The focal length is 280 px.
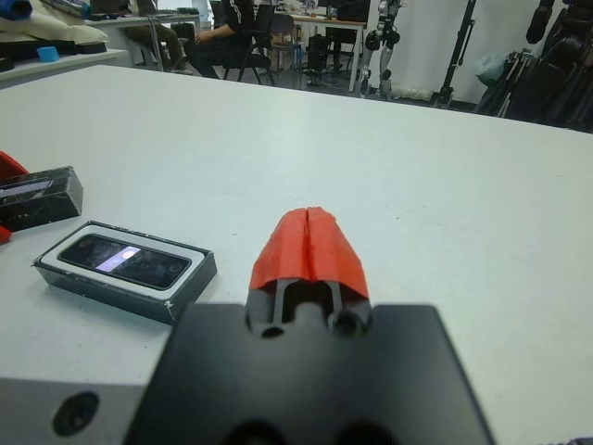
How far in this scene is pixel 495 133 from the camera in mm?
451

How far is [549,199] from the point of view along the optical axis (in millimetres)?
298

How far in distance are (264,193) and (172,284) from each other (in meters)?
0.14

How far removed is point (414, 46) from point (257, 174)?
2.97 meters

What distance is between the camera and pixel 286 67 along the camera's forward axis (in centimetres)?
331.7

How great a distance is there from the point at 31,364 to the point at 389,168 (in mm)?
352

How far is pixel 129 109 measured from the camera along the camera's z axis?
1.549ft

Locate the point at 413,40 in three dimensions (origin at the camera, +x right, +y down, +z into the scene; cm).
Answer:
(98.2, -181.3, 249.0)

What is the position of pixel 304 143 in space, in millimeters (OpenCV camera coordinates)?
(-2, -135, 386)

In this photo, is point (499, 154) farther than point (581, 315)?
Yes

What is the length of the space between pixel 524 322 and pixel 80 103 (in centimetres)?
70.4

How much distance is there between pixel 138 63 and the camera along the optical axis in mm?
2664

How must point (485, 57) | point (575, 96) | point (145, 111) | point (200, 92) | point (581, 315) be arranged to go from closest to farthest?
point (581, 315) < point (145, 111) < point (200, 92) < point (575, 96) < point (485, 57)

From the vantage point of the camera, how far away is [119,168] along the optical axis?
0.31 meters

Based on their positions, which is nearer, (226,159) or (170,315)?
(170,315)

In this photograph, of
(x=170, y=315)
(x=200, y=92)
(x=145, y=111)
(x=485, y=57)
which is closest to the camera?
(x=170, y=315)

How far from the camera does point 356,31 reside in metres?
2.86

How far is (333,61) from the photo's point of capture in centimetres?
327.2

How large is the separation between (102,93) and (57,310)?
22.11 inches

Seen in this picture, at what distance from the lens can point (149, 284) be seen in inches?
6.48

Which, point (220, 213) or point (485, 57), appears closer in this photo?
point (220, 213)

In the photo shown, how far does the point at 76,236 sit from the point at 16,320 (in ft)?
0.20

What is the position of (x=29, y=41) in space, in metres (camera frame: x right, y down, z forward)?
(-0.821, -0.591, 0.773)
